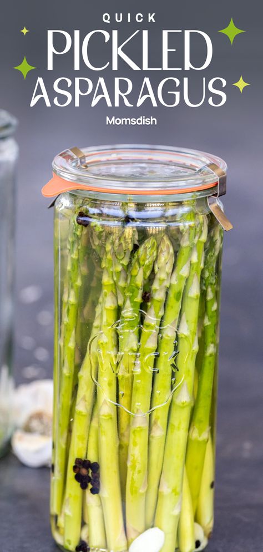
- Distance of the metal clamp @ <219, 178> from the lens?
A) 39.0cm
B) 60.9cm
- B) 60.9cm
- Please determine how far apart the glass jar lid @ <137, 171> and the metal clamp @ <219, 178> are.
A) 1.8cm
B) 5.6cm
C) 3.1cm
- B) 5.6cm
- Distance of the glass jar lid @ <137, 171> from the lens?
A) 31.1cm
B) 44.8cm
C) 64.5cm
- C) 64.5cm
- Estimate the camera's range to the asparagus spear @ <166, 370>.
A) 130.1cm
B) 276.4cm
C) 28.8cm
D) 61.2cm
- D) 61.2cm
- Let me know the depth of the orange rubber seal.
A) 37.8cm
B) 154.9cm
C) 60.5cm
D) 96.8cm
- C) 60.5cm
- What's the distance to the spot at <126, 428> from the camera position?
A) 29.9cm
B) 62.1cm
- B) 62.1cm
